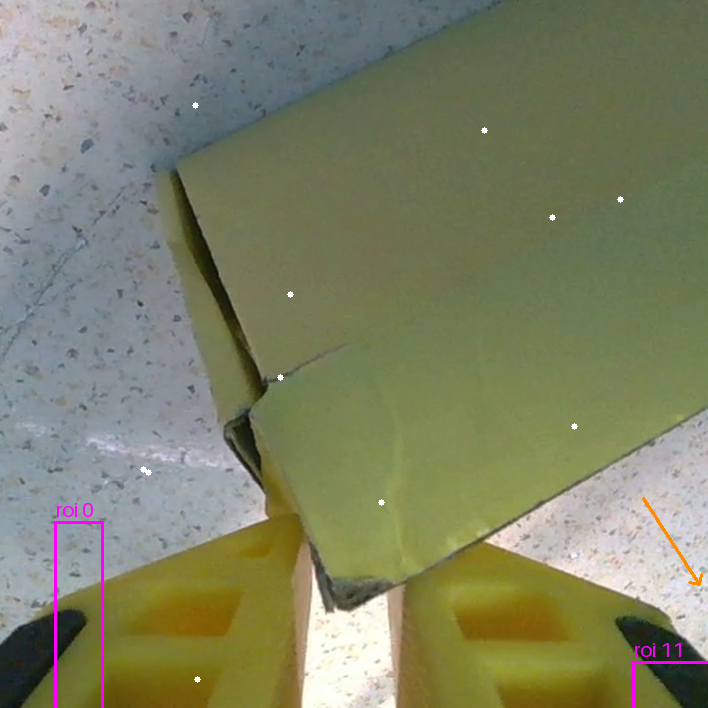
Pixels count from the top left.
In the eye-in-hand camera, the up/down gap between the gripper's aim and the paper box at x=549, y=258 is 4 cm up.
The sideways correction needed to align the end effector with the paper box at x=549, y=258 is 3 cm to the right.
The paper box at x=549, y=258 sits 9 cm from the camera.
